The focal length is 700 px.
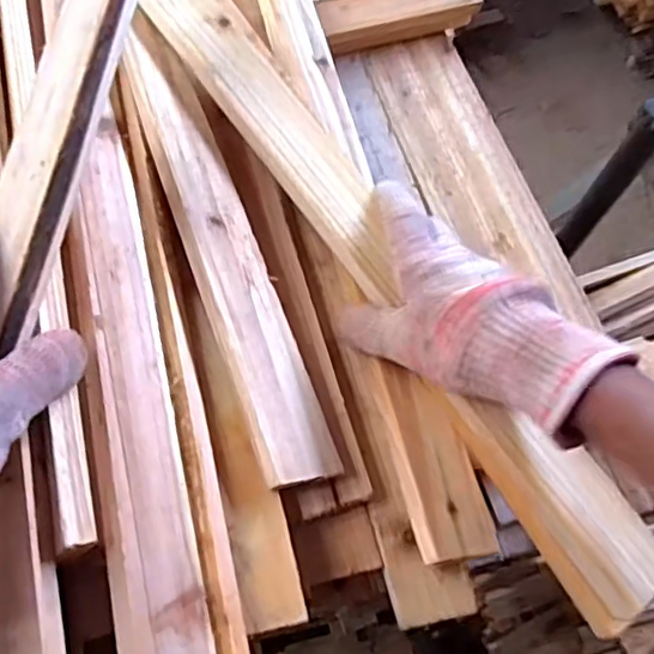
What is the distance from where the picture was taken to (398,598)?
15.53 inches

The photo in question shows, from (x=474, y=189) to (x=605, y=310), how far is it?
0.477 m

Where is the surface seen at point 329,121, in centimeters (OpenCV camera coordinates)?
(0.1, -14.8, 49.6)

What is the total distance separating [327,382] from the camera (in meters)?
0.418

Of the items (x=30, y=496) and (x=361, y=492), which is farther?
(x=361, y=492)

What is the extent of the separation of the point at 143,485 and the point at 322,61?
34.6cm

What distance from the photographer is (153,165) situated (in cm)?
42.0

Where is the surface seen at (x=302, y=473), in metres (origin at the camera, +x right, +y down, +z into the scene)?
(-0.014, 0.075, 0.372)

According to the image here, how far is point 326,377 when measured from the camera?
419mm

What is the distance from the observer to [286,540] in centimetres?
36.6

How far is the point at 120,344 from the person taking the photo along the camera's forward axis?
0.357 meters

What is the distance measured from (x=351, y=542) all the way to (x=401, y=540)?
28 mm

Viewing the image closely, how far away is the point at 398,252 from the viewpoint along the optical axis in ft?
1.310

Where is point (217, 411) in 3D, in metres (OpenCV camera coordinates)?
(-0.061, 0.046, 0.387)

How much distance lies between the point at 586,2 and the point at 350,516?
8.435 feet

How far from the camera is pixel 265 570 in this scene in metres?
0.358

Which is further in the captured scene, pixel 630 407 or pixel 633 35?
pixel 633 35

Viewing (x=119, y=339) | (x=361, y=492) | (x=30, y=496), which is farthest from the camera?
(x=361, y=492)

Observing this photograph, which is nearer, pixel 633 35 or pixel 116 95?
pixel 116 95

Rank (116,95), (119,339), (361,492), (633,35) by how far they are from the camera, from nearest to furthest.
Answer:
(119,339)
(361,492)
(116,95)
(633,35)

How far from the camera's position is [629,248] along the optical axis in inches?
92.43

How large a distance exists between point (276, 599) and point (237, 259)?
183mm

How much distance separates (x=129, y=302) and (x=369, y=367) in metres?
0.148
